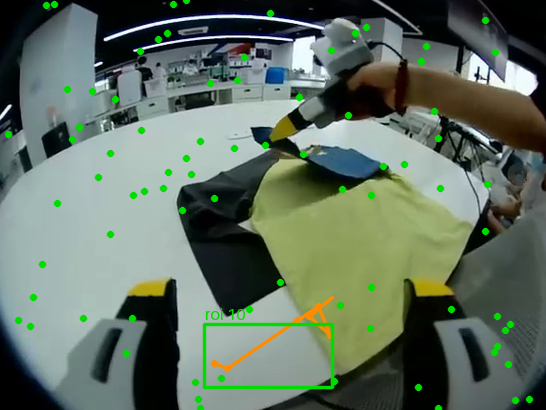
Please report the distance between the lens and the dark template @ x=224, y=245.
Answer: About 255 mm from the camera.
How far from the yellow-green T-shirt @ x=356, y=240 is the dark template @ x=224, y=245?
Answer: Looks like 180 mm.
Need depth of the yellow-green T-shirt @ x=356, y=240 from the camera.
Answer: 261 mm from the camera.
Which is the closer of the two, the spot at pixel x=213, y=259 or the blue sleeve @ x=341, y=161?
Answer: The spot at pixel x=213, y=259 is the nearer one.
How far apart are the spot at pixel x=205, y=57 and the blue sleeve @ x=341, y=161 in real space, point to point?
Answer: It's about 6600 mm.
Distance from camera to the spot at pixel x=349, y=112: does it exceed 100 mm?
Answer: yes
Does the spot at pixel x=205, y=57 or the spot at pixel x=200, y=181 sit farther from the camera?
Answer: The more distant is the spot at pixel x=205, y=57.
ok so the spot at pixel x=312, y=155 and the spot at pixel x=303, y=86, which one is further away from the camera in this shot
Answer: The more distant is the spot at pixel x=303, y=86.
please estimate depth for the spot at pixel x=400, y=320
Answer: It's 162 mm away.
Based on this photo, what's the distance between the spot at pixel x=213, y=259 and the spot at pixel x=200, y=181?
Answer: About 192 mm apart.
